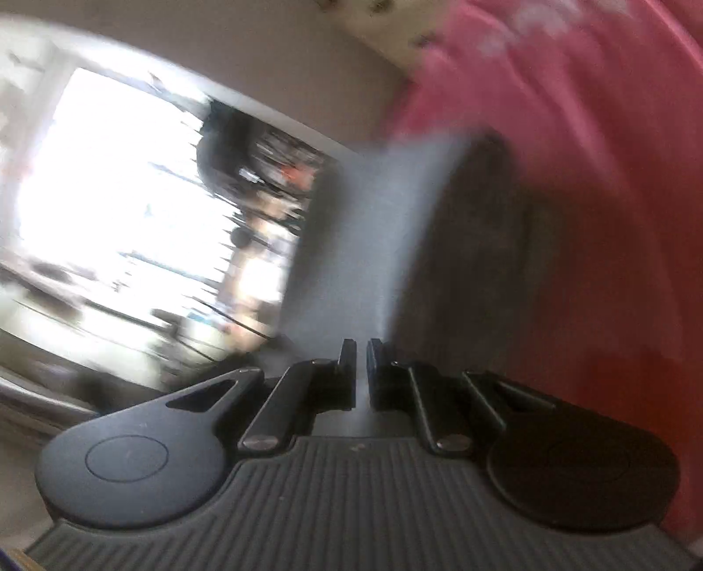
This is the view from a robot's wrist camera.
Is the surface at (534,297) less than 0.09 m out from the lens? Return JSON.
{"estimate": false}
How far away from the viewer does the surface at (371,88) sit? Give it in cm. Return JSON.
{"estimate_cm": 117.6}
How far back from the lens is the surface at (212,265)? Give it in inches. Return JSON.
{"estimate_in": 106.9}
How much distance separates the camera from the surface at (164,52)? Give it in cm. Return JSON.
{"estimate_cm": 82.5}
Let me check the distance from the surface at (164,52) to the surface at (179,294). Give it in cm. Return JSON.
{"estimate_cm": 221.5}
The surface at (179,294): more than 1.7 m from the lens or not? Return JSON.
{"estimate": true}
